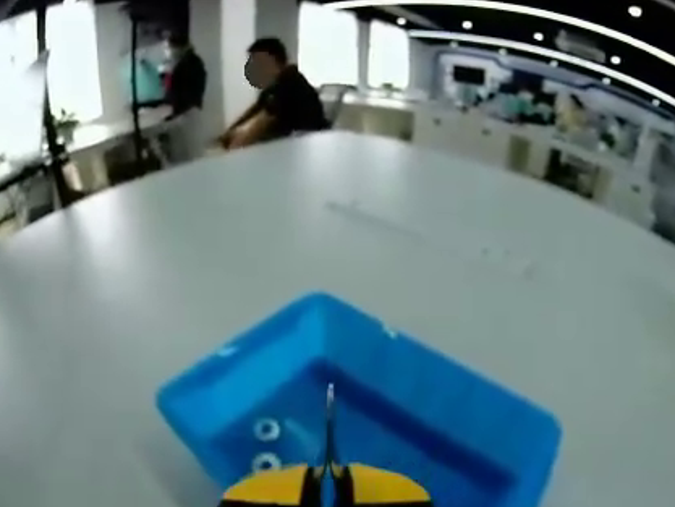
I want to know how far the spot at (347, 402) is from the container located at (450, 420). about 7 centimetres
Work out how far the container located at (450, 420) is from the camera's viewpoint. about 17 centimetres
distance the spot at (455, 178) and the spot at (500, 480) about 63 centimetres
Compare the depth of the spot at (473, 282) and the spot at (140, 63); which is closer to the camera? the spot at (473, 282)
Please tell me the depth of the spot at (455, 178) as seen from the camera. about 69 centimetres
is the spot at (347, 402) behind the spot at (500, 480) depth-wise yes
